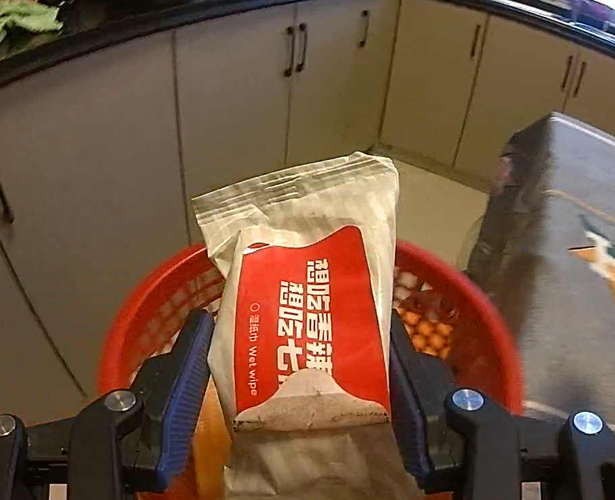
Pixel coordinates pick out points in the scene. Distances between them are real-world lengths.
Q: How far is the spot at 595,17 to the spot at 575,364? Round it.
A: About 194 centimetres.
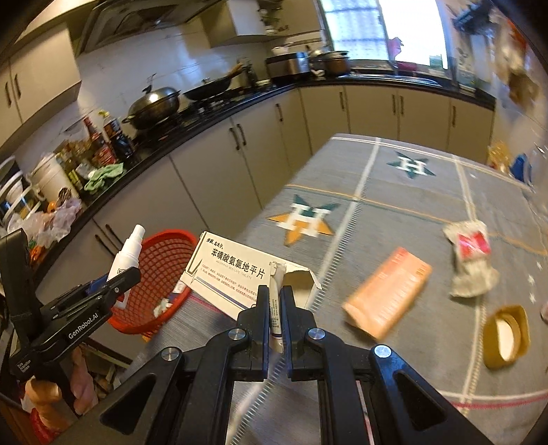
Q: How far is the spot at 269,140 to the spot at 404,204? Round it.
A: About 112 centimetres.
